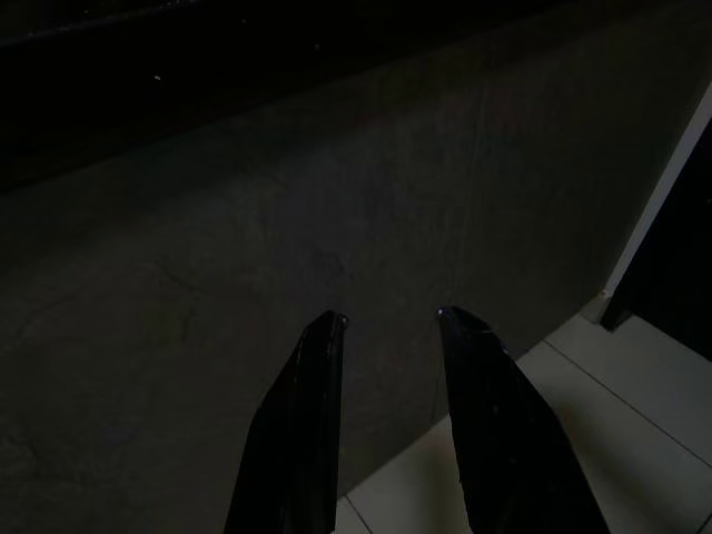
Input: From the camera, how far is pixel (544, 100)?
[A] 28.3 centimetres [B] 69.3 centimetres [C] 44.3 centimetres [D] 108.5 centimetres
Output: C
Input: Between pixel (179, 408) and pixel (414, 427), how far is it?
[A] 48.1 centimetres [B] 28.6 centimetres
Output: A
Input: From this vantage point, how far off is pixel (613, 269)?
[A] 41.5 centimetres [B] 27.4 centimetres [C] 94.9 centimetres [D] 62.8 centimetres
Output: C
